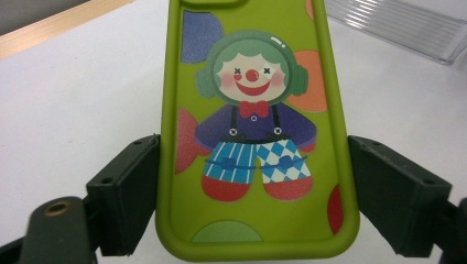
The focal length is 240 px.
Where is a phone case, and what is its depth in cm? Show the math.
Position in the image: (257, 200)
Endpoints: (162, 130), (345, 130)
Apparent size = 345 - 162 = 183 px
True size: about 6.7 cm
Depth = focal length * true size / apparent size = 240 * 6.7 / 183 = 8.8 cm
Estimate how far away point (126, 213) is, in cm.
6.4
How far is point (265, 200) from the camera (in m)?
0.081
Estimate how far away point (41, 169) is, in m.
0.186
